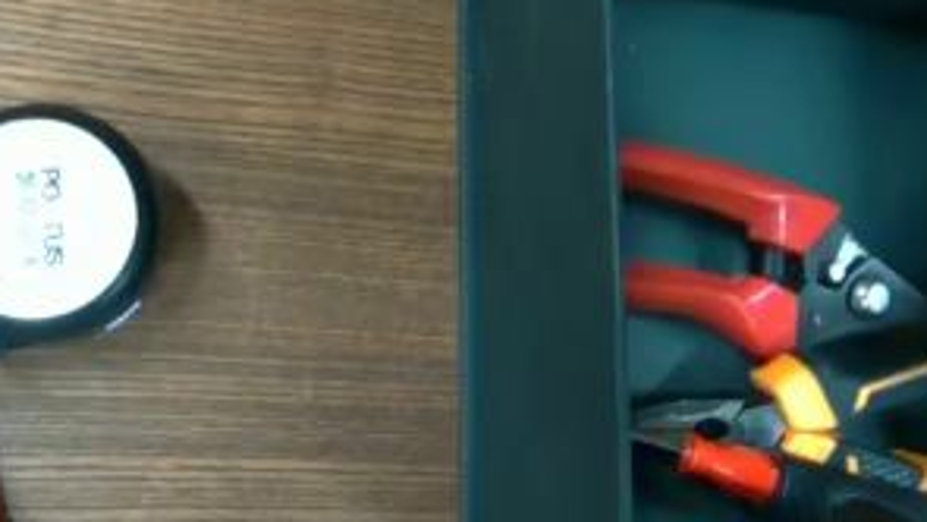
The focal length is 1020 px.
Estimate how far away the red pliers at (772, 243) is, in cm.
29.3
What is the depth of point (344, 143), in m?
0.284
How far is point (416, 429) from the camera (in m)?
0.273
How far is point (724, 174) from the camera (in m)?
0.290
